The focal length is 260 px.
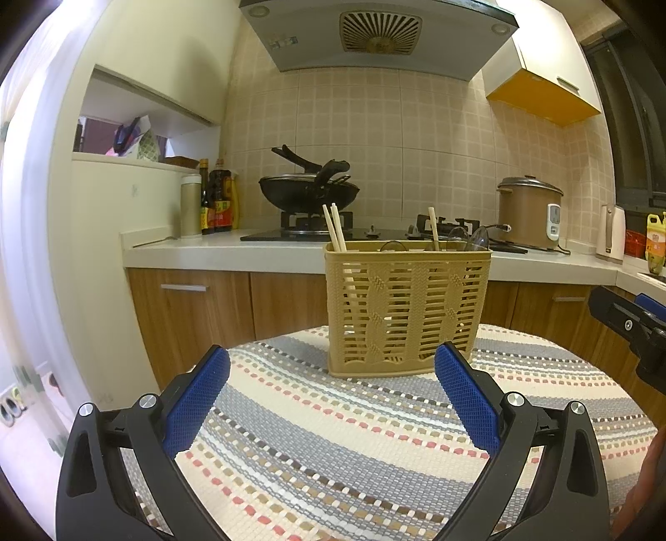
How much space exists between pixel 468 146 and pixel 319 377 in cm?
111.1

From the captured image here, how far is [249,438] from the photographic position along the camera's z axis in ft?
0.604

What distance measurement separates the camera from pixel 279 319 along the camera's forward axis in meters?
0.532

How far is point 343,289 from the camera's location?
24.9 centimetres

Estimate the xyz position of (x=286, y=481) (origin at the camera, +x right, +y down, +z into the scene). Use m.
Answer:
(-0.035, 0.155, 0.144)

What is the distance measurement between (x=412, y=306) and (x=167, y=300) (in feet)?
1.893

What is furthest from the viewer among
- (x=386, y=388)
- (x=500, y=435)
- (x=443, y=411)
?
(x=386, y=388)

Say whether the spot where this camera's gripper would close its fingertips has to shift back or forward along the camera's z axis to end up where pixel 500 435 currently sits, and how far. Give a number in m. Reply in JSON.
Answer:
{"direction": "back", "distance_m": 0.077}

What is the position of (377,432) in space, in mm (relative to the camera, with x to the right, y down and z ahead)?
(40, 139, 195)

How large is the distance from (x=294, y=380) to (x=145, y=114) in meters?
1.042

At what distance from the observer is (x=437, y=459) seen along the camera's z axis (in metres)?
0.155

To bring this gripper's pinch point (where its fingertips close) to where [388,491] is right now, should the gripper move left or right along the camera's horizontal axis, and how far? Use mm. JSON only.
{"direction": "right", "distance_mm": 40}

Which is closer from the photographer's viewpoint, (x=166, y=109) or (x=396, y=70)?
(x=166, y=109)

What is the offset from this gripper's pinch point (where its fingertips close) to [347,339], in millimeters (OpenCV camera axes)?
(16, 33, 135)

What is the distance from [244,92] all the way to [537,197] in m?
1.281

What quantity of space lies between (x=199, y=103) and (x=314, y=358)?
1.045 meters

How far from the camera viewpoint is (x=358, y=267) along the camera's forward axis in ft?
0.792

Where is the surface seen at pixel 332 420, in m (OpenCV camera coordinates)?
(-0.001, 0.135, 0.212)

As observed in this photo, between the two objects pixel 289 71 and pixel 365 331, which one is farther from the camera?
pixel 289 71

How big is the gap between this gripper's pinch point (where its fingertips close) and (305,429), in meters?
0.128

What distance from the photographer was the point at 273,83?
35.62 inches

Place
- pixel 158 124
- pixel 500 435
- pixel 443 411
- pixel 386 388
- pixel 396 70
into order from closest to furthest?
pixel 500 435, pixel 443 411, pixel 386 388, pixel 158 124, pixel 396 70

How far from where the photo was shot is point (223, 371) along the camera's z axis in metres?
0.101

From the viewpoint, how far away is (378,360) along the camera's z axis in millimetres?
270

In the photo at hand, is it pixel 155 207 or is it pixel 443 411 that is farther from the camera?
pixel 155 207

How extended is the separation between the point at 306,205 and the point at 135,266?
50.0 centimetres

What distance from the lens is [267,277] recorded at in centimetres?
50.6
